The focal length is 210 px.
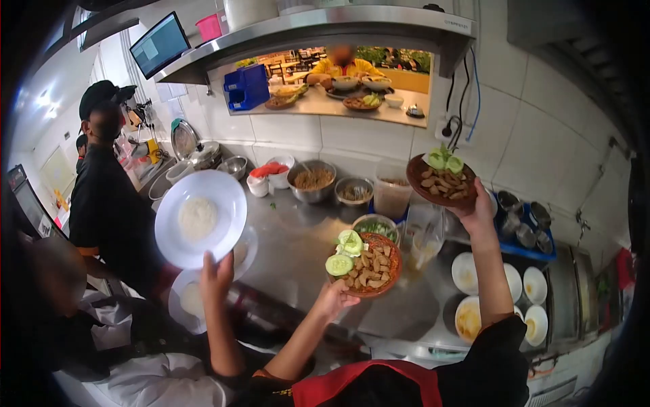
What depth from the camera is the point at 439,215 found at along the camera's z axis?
2.379ft

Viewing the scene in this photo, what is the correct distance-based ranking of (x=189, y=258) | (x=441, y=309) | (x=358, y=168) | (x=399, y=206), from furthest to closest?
(x=358, y=168)
(x=399, y=206)
(x=441, y=309)
(x=189, y=258)

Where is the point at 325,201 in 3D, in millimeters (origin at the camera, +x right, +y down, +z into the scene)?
(-6, -16, 925)

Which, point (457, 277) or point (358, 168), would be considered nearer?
point (457, 277)

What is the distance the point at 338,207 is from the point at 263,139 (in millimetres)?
550

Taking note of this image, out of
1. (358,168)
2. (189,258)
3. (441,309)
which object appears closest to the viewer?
(189,258)

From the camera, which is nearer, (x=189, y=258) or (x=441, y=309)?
(x=189, y=258)

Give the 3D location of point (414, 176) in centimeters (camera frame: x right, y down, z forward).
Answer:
(18.0, -5.9, 40.3)

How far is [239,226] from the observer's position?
38.1 centimetres

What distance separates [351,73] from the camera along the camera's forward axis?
1.247 m

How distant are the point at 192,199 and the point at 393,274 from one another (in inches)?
18.31

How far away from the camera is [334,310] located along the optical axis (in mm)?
384

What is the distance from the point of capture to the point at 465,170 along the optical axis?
1.299 ft

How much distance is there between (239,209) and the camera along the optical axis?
402 millimetres

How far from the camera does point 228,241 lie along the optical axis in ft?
1.197

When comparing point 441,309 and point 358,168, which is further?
point 358,168

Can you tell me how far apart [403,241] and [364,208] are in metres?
0.257

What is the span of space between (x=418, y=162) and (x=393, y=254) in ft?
0.715

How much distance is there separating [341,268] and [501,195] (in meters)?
0.733

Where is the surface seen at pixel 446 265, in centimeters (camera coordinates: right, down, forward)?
(45.2, 22.6, 67.5)

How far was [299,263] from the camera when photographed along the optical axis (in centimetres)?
71.5

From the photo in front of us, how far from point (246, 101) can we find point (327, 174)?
0.590 m

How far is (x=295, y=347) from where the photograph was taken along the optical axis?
34.0cm
